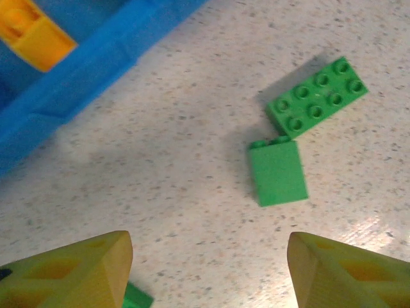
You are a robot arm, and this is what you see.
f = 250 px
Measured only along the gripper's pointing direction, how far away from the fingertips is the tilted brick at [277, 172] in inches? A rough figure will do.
Around 3 inches to go.
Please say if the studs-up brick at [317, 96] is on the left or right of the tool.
Right for the studs-up brick at [317, 96].
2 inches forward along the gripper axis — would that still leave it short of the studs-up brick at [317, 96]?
Yes
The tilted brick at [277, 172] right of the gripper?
Yes
